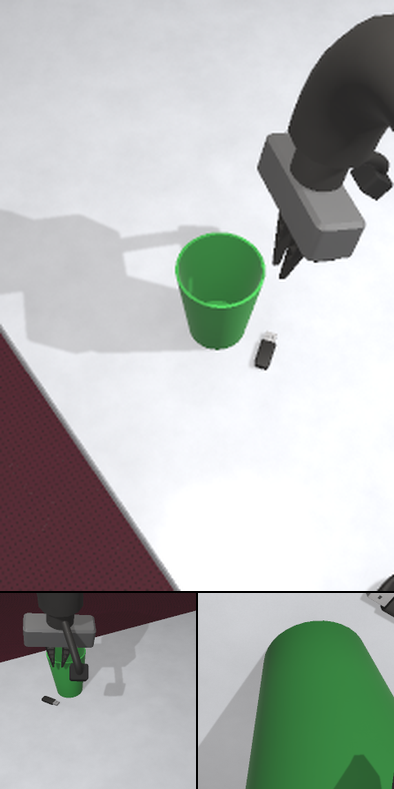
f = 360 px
**Question:** How far does the cup at [329, 763] lie from the point of view of this shot?
**Answer:** 4.8 inches

**Question:** What's the camera depth reading for point [366, 624]?
**Answer:** 7.9 inches

**Question:** closest to cam between point [303, 750] and point [252, 707]?
**Answer:** Point [303, 750]

